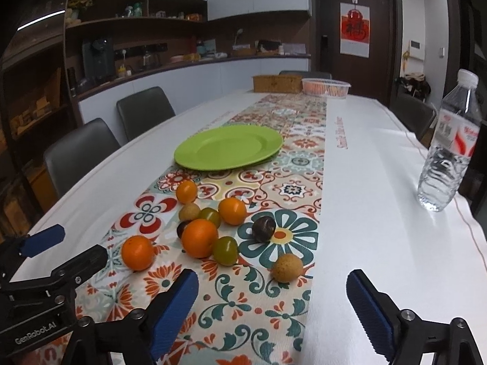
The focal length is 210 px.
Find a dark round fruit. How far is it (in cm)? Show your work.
Location: (264, 226)
Edges: (256, 240), (271, 216)
Size in pixels = √((271 − 256)² + (240 − 216)²) = 28 px
Physical size ≈ 3.0 cm
Depth = focal length × physical size / size in pixels = 210 × 3.0 / 28 = 22.5 cm
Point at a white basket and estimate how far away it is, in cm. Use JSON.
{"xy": [313, 86], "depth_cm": 90.5}
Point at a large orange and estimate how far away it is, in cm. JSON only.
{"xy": [198, 238], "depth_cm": 19.1}
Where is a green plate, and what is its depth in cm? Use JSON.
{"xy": [232, 146], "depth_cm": 41.6}
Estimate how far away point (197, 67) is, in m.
1.387
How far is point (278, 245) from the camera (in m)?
0.225
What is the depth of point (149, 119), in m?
0.974
